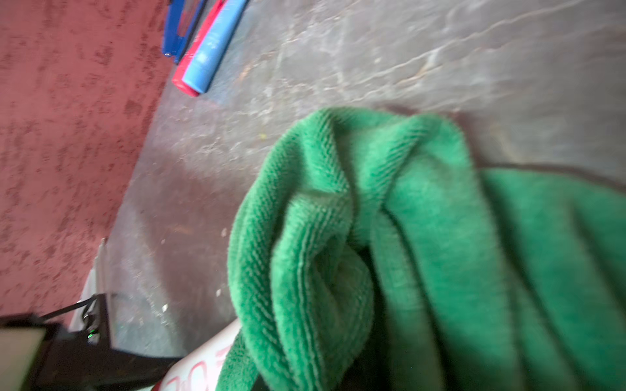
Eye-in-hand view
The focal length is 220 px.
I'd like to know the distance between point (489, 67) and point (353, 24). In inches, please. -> 3.5 in
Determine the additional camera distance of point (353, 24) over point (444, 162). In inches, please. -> 2.6 in
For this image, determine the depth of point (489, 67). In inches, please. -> 3.4 in
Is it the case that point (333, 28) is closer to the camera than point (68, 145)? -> yes
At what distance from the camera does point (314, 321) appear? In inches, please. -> 2.4 in
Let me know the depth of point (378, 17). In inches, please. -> 5.1 in
